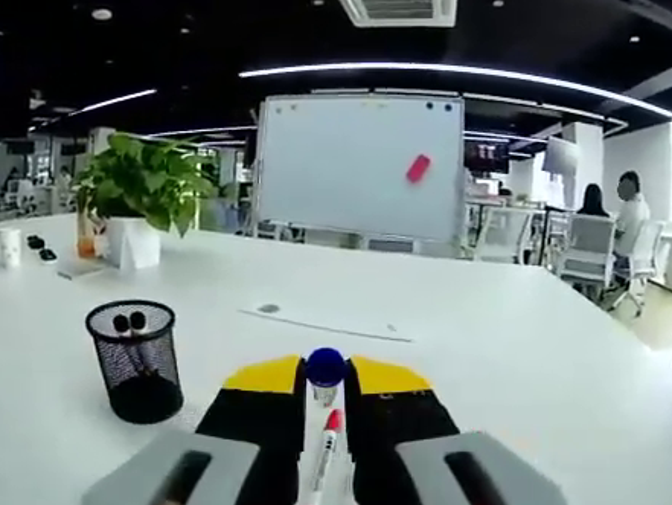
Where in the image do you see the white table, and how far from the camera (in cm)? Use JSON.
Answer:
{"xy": [518, 374], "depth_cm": 36.1}

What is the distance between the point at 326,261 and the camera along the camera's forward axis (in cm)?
91.7

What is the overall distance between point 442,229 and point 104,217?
3.833ft

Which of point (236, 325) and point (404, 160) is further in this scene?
point (404, 160)

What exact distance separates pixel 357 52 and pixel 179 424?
4.000 m

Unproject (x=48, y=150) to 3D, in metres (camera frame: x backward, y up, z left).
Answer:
(-3.769, 1.653, 5.128)

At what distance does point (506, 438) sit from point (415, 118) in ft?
3.984

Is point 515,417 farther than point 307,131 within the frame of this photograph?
No

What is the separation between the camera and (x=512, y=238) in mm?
2362

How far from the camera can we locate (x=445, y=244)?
1266 mm

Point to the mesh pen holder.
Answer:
(139, 360)

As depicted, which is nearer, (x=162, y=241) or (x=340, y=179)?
(x=162, y=241)

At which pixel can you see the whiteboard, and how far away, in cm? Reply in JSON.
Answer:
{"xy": [357, 168], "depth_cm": 130.8}

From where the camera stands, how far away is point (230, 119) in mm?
4744

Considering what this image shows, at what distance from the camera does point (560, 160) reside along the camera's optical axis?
106.27 inches

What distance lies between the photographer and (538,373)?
0.356 meters

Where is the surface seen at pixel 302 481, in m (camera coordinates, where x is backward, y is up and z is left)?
(-0.200, -0.177, 0.021)

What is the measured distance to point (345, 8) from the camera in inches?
83.20

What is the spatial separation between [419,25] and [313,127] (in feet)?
6.380

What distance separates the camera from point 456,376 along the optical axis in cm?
37.1
